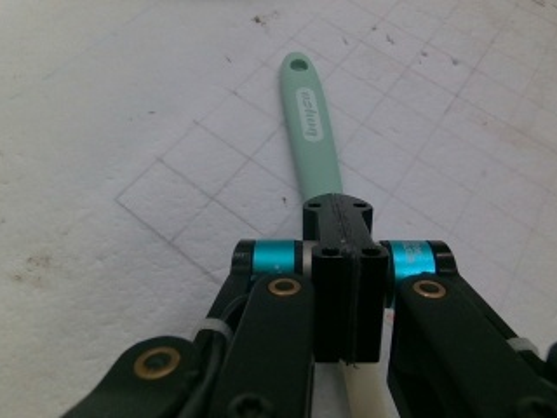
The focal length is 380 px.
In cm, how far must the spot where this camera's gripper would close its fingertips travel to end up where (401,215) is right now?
3.1

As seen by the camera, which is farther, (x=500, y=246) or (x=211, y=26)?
(x=211, y=26)

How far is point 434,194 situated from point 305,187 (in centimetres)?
4.8

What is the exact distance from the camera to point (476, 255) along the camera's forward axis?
122 millimetres

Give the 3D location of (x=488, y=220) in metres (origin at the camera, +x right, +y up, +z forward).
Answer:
(0.074, -0.004, 0.128)

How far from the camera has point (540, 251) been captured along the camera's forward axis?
0.124 m

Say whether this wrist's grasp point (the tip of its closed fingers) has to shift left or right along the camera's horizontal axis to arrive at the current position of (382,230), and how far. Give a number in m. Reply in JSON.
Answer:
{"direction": "right", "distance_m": 0.019}

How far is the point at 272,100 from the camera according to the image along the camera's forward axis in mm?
146

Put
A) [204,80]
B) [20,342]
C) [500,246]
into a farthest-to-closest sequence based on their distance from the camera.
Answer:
1. [204,80]
2. [500,246]
3. [20,342]

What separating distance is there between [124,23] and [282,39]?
0.066 metres

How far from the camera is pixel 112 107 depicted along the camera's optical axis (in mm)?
140

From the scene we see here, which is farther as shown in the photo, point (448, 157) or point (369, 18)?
point (369, 18)

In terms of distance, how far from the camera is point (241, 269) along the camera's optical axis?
74 millimetres

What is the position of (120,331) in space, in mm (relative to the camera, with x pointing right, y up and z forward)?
(-43, -34, 106)

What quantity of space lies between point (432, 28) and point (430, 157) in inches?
2.89

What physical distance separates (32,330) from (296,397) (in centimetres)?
9.2

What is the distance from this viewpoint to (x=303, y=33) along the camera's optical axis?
0.163m

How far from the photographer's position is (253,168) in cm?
13.2

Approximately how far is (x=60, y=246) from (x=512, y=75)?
0.188m

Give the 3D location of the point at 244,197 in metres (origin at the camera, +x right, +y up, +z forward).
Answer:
(-0.011, 0.004, 0.127)

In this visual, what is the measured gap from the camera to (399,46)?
0.164m

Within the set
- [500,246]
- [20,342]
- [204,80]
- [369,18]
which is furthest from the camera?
[369,18]

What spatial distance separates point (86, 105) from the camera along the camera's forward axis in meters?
0.139

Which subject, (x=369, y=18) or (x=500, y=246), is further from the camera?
(x=369, y=18)

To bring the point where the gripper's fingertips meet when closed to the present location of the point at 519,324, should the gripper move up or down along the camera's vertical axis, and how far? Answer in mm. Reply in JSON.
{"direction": "down", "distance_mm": 29}

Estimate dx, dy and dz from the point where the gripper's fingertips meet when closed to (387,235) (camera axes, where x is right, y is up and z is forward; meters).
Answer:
(0.021, -0.002, 0.011)

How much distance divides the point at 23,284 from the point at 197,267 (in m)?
0.048
